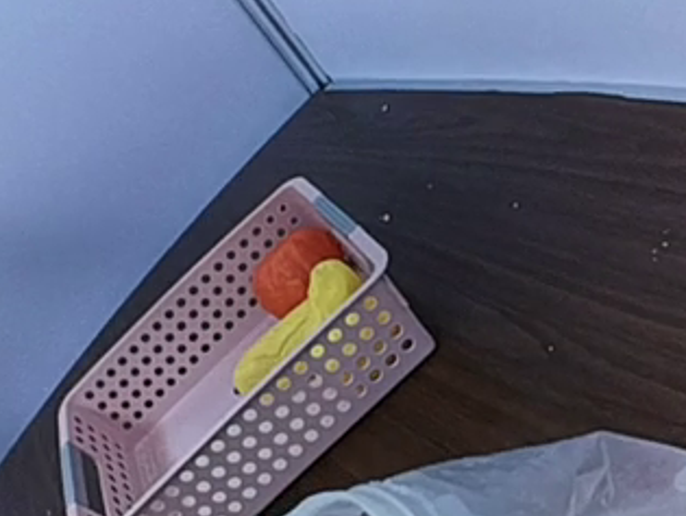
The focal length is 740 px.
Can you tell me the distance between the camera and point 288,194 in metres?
0.629

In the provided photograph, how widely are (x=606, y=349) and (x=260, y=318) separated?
33.5cm

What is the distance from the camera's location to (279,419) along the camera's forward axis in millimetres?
466

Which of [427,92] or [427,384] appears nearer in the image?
[427,384]

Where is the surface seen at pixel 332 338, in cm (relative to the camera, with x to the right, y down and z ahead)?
(-0.7, 5.0, 46.1)

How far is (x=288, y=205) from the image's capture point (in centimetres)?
63.2

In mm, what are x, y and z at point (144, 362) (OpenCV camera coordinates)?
(-177, 89, 636)

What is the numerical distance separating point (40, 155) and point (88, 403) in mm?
388

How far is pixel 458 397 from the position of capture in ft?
1.509

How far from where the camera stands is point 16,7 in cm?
82.4

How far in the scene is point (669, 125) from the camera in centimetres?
51.4

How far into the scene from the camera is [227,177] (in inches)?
39.95

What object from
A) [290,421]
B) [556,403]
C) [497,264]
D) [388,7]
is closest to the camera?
[556,403]

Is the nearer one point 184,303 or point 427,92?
point 184,303

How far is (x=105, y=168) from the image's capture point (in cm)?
92.5

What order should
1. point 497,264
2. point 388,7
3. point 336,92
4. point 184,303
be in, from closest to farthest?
point 497,264 → point 184,303 → point 388,7 → point 336,92

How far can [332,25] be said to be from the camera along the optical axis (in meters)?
0.907

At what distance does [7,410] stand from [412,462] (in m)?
0.673

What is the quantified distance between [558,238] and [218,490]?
0.951 ft

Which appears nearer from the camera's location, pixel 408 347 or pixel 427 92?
pixel 408 347

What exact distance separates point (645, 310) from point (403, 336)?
158 mm

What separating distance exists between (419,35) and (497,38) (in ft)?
0.402

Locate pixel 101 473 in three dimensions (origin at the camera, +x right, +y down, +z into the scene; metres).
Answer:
(-0.201, 0.168, 0.563)
